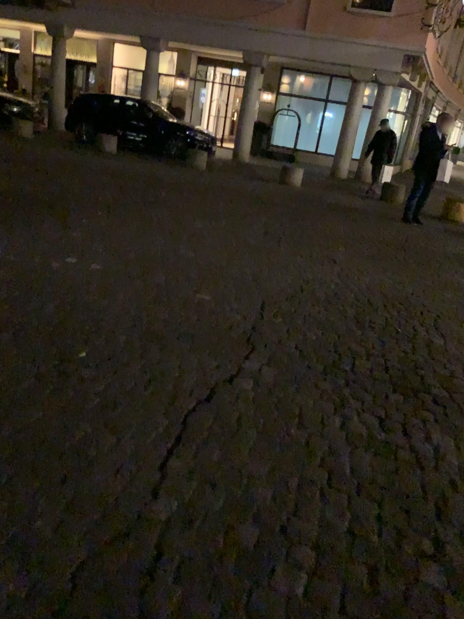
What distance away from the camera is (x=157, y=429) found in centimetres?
209

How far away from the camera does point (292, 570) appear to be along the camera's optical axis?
1541 millimetres

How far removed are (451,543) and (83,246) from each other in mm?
3388

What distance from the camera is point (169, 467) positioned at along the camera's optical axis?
189 cm

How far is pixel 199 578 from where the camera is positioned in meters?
1.47

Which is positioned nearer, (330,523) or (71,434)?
(330,523)

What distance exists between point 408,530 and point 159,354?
1417 millimetres

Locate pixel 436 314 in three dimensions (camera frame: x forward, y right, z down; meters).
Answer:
(4.16, 1.59, 0.04)

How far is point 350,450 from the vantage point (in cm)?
219

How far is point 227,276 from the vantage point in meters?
4.17

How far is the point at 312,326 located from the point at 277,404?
1.10 m

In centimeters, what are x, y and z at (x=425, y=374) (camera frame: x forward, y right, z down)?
(306, 111, 37)

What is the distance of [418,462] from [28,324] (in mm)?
1970

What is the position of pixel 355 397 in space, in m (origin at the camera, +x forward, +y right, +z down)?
(2.64, 0.61, 0.43)

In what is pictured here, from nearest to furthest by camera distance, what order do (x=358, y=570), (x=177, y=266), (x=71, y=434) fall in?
(x=358, y=570) → (x=71, y=434) → (x=177, y=266)

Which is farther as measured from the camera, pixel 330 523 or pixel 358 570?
pixel 330 523

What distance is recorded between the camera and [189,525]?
1643mm

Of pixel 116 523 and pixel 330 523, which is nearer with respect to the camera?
pixel 116 523

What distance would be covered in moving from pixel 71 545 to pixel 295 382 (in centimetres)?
143

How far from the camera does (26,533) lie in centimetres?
151

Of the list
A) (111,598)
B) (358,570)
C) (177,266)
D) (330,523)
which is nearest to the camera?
(111,598)

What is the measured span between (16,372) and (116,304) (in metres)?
0.99

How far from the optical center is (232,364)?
9.00 ft
